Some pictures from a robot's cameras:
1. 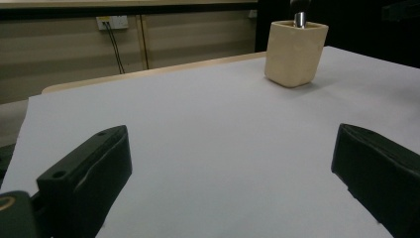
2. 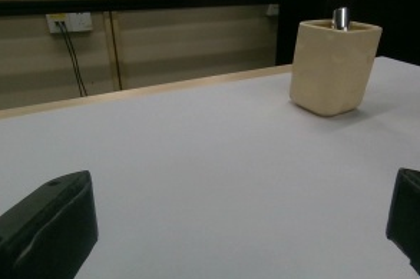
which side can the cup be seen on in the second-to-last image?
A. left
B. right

B.

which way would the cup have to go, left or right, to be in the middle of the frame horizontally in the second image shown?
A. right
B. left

B.

